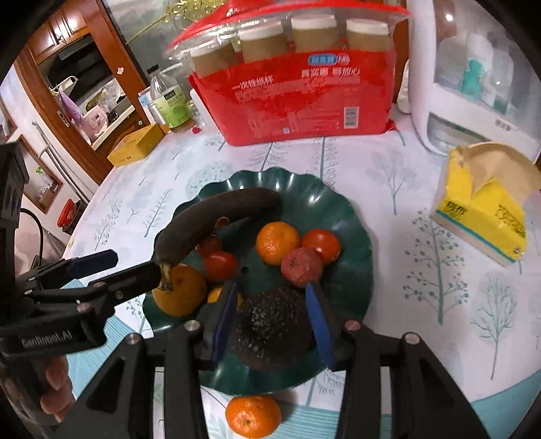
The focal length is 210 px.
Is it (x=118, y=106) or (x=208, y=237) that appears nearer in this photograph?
(x=208, y=237)

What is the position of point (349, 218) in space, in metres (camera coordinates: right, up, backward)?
(0.074, 0.013, -0.186)

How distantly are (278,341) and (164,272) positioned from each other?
0.11m

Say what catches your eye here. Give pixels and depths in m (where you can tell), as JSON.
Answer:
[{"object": "yellow tissue pack", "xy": [484, 216]}, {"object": "small orange", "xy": [216, 294]}, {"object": "dark avocado", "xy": [271, 324], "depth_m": 0.123}, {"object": "brown banana", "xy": [216, 216], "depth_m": 0.194}, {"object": "red tomato", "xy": [219, 265], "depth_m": 0.188}, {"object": "dark green plate", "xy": [352, 270], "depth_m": 0.167}]

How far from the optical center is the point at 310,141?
0.969 feet

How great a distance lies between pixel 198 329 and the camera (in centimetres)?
7.3

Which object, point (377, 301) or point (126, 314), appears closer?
point (377, 301)

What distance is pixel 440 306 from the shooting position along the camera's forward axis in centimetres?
13.8

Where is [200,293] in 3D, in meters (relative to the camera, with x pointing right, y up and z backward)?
(-0.067, -0.057, -0.181)

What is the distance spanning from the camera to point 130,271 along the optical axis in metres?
0.10

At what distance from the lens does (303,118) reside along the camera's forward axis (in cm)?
26.3

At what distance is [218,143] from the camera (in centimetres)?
36.0

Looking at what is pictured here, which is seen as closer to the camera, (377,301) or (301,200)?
(377,301)

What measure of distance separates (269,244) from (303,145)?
0.627 ft

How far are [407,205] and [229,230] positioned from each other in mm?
211

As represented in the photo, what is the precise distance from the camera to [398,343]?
6.4 centimetres

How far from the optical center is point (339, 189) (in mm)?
235

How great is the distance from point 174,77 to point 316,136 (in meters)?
0.36
